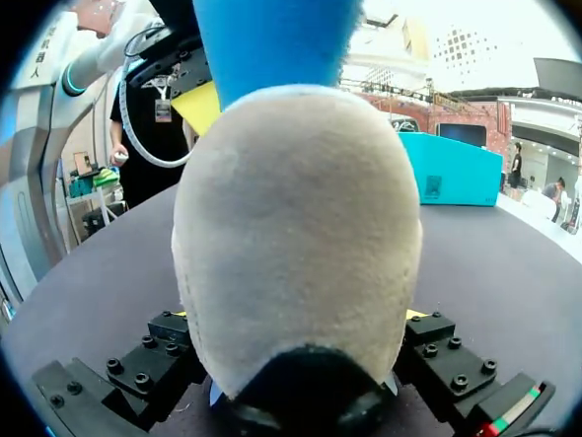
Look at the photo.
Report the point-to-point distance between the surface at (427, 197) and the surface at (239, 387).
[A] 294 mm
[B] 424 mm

B

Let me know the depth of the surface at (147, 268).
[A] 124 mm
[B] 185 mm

B

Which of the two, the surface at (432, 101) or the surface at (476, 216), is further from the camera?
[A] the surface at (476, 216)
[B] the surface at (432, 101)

B

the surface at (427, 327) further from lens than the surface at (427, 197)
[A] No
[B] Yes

A

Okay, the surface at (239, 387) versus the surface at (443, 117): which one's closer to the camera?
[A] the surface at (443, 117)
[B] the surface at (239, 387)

B

